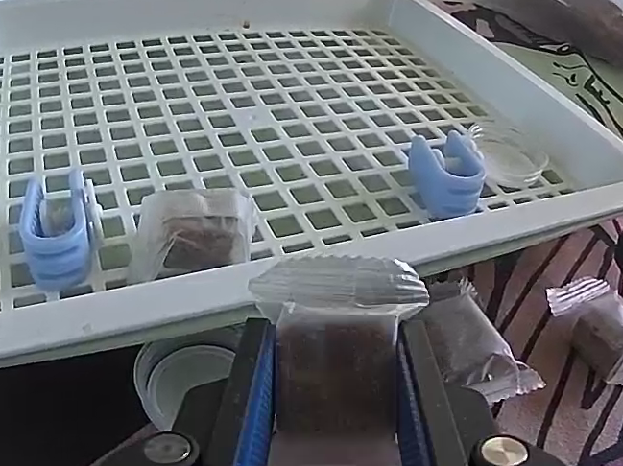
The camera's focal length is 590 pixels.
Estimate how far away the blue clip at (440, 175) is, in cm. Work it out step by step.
True size ≈ 3.0 cm
Opposite edges: (413, 180), (484, 168)
Size in the image = √((484 − 413)² + (180 − 168)²) = 72 px
Distance from the camera = focal length × true size ÷ size in the image = 590 × 3.0 ÷ 72 = 24.6 cm
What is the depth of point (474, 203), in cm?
23.6
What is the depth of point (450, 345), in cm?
17.5
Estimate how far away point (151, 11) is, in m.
0.336
